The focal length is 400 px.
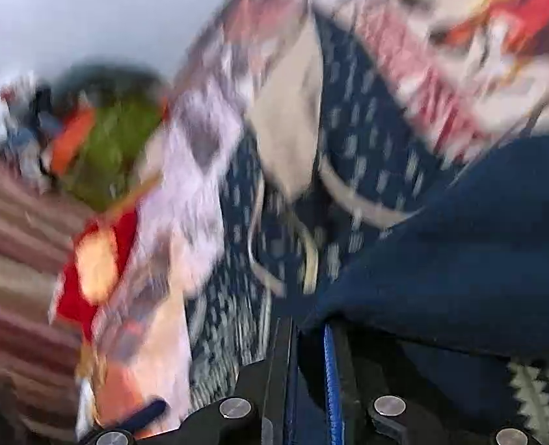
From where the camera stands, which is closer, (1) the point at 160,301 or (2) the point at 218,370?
(2) the point at 218,370

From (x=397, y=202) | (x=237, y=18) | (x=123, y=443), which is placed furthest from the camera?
(x=237, y=18)

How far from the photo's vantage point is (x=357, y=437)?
7.0cm

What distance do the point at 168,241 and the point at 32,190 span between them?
1536 millimetres

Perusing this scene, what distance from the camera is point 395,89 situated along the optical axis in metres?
0.296

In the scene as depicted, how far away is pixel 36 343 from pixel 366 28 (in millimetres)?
1768

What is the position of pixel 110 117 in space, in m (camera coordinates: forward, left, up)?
(1.615, 0.728, 0.459)

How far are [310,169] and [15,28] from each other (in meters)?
1.893

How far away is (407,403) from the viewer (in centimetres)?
7.5

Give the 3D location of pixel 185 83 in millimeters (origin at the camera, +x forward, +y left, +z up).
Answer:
(742, 178, 273)

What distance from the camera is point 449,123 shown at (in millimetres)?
255

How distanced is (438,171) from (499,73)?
3.90 inches

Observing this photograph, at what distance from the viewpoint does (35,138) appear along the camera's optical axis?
1.628 m

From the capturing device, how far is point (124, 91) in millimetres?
1643

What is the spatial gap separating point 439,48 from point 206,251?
1.209 ft

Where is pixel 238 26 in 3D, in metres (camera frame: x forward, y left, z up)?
(0.660, 0.070, 0.354)

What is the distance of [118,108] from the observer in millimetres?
1657

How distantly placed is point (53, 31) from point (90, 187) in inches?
29.73

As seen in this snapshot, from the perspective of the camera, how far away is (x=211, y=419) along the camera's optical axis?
2.88 inches

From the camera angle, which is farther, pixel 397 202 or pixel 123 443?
pixel 397 202

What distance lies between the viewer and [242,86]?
61.2 cm

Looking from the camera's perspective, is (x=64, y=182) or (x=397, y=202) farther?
(x=64, y=182)

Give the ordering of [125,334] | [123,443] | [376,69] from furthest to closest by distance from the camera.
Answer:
1. [125,334]
2. [376,69]
3. [123,443]
